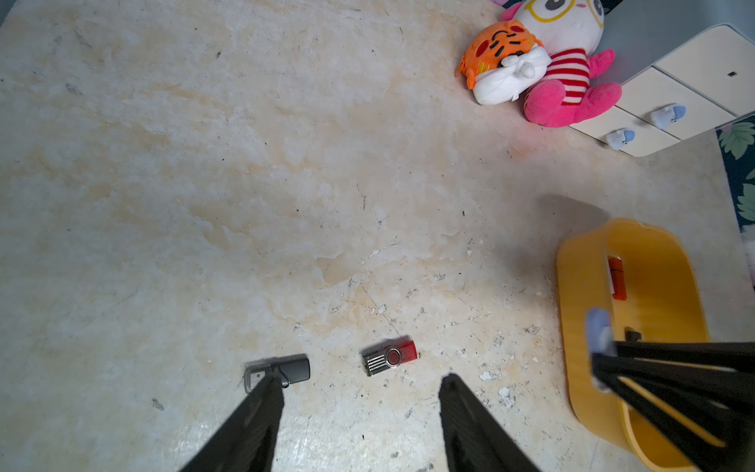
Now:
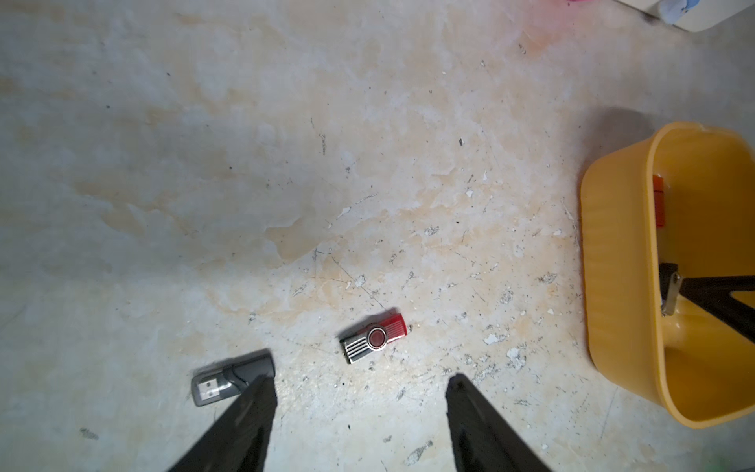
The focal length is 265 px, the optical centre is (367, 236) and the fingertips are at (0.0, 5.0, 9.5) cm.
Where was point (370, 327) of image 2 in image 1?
[388, 347]
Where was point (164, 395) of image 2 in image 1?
[221, 380]
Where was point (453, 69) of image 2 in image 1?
[459, 162]
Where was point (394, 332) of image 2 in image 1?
[407, 355]
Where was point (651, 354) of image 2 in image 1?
[617, 399]
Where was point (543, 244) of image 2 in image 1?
[527, 301]
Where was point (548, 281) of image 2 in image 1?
[532, 332]
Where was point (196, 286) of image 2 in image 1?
[259, 294]
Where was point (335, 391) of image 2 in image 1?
[354, 401]
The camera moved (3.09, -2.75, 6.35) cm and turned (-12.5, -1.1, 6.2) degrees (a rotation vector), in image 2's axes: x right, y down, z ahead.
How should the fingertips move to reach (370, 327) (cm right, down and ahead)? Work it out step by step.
In image 1: (388, 347)
Lens distortion: small
Without the rotation = (388, 347) rotated by (12.5, 1.1, -6.2) degrees = (400, 281)
Parallax in y = 281 − 327 = -46 px
Pixels from centre = 281 − 236 = 45 px
Depth = (focal length × move down − pixels from centre × move ahead) ÷ parallax = (265 × (-2.75) − 45 × 6.35) ÷ (-46) = (-728.75 − 285.75) ÷ (-46) = -1014.5 ÷ (-46) = 22.1 cm
Right of the camera ≈ 0.3 cm
Down from the camera ≈ 7.1 cm
Offset = (right, down, depth) − fingertips = (0.3, 7.1, 22.1) − (0.0, 5.0, 9.5) = (0.3, 2.1, 12.6) cm
If I closed now, would that point be between the fingertips? no
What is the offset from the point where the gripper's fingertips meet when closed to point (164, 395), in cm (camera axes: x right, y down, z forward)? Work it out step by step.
In image 1: (221, 380)
Lens distortion: small
Without the rotation = (221, 380) rotated by (12.5, 1.1, -6.2) degrees = (252, 324)
Parallax in x = 252 − 164 = 88 px
Pixels from centre = 252 − 367 = -115 px
Depth = (focal length × move right − pixels from centre × move ahead) ÷ parallax = (265 × 3.09 − (-115) × 6.35) ÷ 88 = (818.85 − (-730.25)) ÷ 88 = 1549.1 ÷ 88 = 17.6 cm
Right of the camera ≈ -13.5 cm
Down from the camera ≈ 9.9 cm
Offset = (right, down, depth) − fingertips = (-13.5, 9.9, 17.6) − (0.0, 5.0, 9.5) = (-13.5, 4.9, 8.1) cm
If I closed now, would that point be between the fingertips? no
